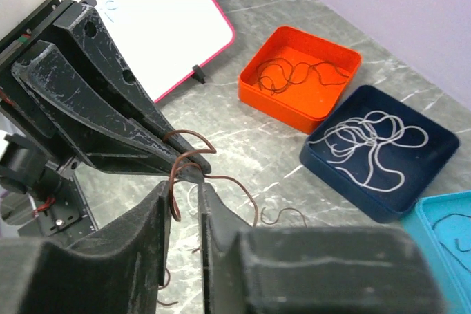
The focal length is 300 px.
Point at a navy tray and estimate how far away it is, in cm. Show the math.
Location: (420, 162)
Edge pixels: (341, 195), (410, 108)
Size in pixels = √((410 − 341)² + (195 − 108)²) = 111 px
Actual size ≈ 19.8 cm
Depth = focal length × actual size / size in pixels = 300 × 19.8 / 111 = 53.5 cm
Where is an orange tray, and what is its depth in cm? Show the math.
Location: (314, 104)
Edge pixels: (255, 54), (339, 97)
Size in pixels = √((339 − 255)² + (97 − 54)²) = 94 px
Actual size ≈ 19.1 cm
Depth = focal length × actual size / size in pixels = 300 × 19.1 / 94 = 61.0 cm
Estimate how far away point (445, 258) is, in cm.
40.4
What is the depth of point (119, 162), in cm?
20.9
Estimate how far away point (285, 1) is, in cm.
75.6
